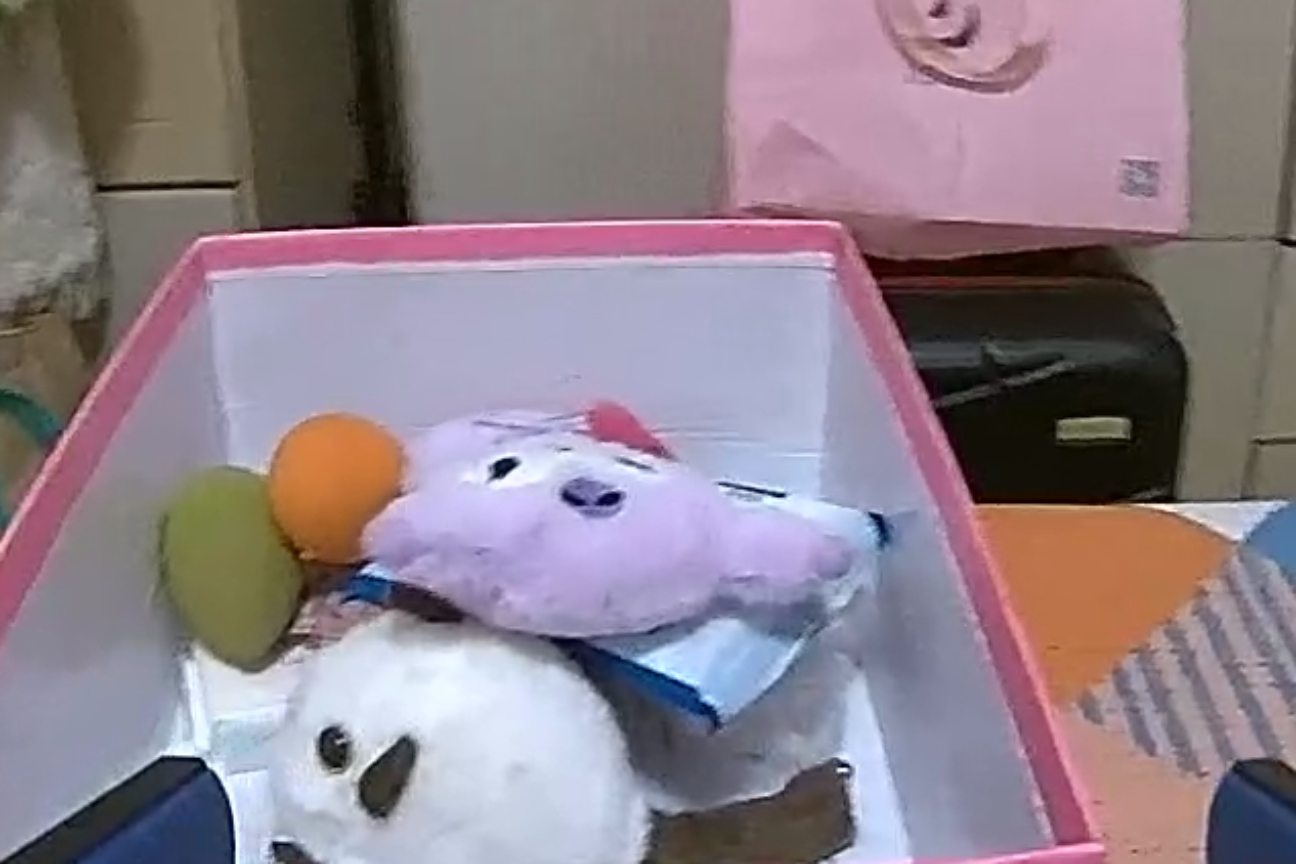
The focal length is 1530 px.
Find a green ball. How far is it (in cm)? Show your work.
Location: (226, 551)
Opposite edges: (190, 478), (270, 662)
Size in the image = √((270 − 190)² + (662 − 478)²) = 201 px
True size ≈ 5.5 cm
Distance = focal length × true size ÷ size in the image = 1530 × 5.5 ÷ 201 = 41.9 cm
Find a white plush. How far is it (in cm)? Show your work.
Location: (441, 756)
Opposite edges: (275, 751), (627, 751)
Size in the image = 627 − 275 = 352 px
True size ≈ 7.9 cm
Distance = focal length × true size ÷ size in the image = 1530 × 7.9 ÷ 352 = 34.3 cm
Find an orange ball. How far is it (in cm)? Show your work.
Location: (338, 469)
Opposite edges: (293, 542), (369, 421)
Size in the image = √((369 − 293)² + (542 − 421)²) = 143 px
True size ≈ 3.8 cm
Distance = focal length × true size ÷ size in the image = 1530 × 3.8 ÷ 143 = 40.7 cm
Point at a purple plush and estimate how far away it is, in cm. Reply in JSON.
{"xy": [533, 525], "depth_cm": 32.8}
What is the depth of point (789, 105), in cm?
100.6
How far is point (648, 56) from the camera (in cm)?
111.3
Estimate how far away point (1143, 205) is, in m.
1.000
